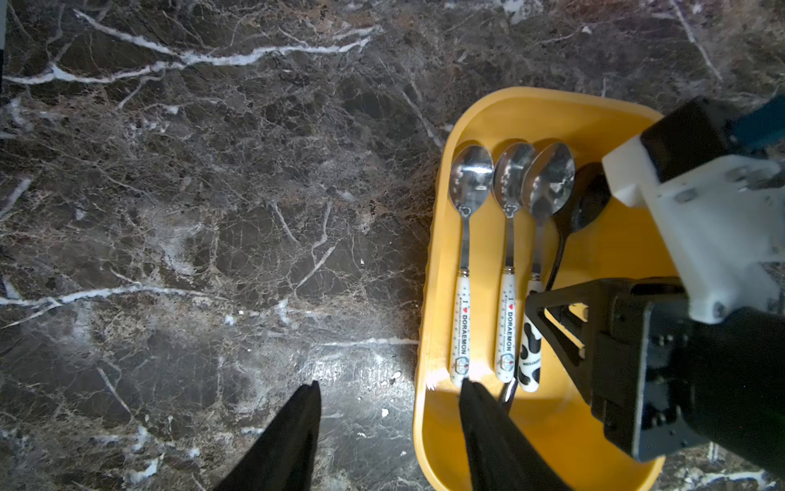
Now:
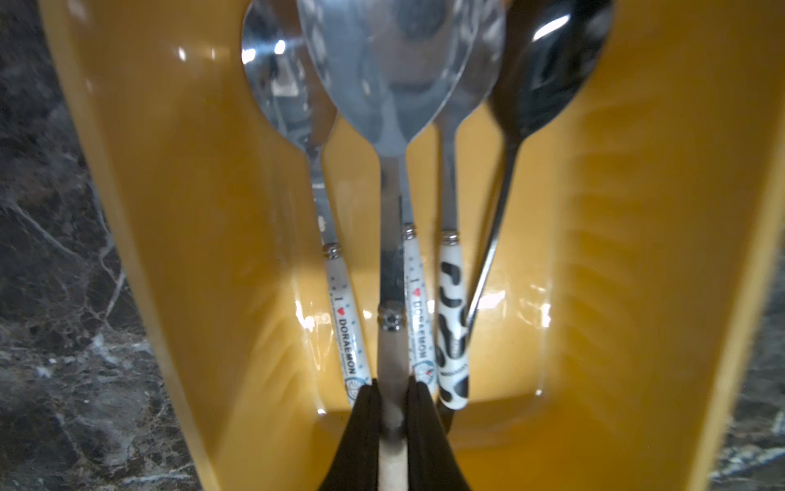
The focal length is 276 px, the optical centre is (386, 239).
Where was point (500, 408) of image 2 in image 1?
[543, 405]
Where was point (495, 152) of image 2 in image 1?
[557, 238]
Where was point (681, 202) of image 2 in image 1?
[651, 273]
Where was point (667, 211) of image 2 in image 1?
[645, 277]
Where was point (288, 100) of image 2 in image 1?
[471, 191]
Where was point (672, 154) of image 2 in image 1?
[647, 253]
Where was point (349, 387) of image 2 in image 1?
[458, 364]
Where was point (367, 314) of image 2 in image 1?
[473, 318]
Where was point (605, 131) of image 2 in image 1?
[614, 239]
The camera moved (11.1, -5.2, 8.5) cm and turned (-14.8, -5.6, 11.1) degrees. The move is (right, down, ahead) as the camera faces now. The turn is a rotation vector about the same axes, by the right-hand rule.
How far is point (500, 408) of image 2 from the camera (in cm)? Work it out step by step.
Same point in image 1: (543, 405)
Lens distortion: small, but non-square pixels can throw off triangulation
Estimated depth ≈ 16.1 cm
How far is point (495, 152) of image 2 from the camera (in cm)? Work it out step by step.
Same point in image 1: (557, 238)
Lens distortion: small
Without the rotation = (557, 238) rotated by (14.8, 5.6, -11.1) degrees = (596, 122)
Shift in x = 596 − 495 = 101 px
Pixels from centre = 596 − 386 = 210 px
Depth = (focal length × move right − pixels from centre × move ahead) / shift = (276 × 11.1 − 210 × 8.5) / 101 = (3063.6 − 1785) / 101 = 1278.6 / 101 = 12.7 cm
